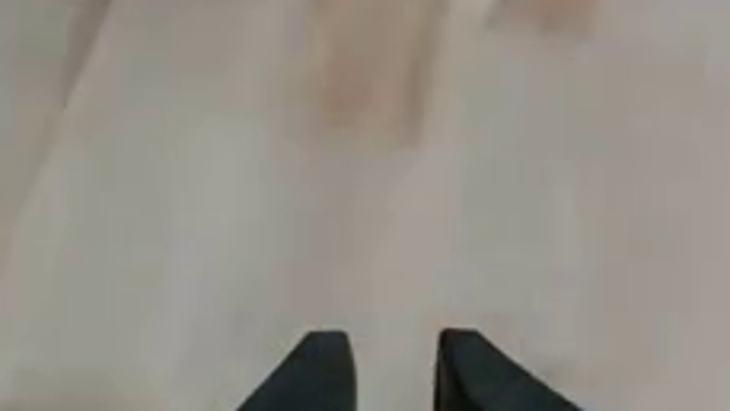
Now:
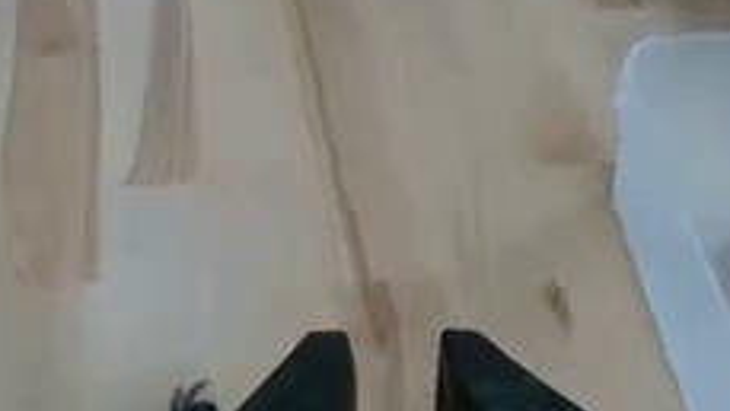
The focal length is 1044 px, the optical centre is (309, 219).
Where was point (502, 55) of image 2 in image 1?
out of view
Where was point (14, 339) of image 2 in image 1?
[279, 195]
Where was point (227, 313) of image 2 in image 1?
[604, 281]
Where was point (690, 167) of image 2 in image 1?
out of view
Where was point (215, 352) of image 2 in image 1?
[575, 335]
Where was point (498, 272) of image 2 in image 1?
out of view
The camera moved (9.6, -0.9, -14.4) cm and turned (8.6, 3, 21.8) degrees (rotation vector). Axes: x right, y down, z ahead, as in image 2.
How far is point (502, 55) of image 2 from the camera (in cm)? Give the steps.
Same point in image 1: out of view, so can't triangulate
Estimated depth ≈ 48.2 cm
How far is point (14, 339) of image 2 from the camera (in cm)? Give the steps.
Same point in image 1: (279, 195)
Lens distortion: small
Without the rotation = (279, 195) rotated by (-8.6, -3, -21.8) degrees = (248, 372)
Shift in x = 248 − 14 = 234 px
Pixels from centre = 248 − 309 = -61 px
Depth = (focal length × move right − pixels from centre × move ahead) / shift = (1044 × 9.6 − (-61) × (-14.4)) / 234 = (10022.4 − 878.4) / 234 = 9144 / 234 = 39.1 cm
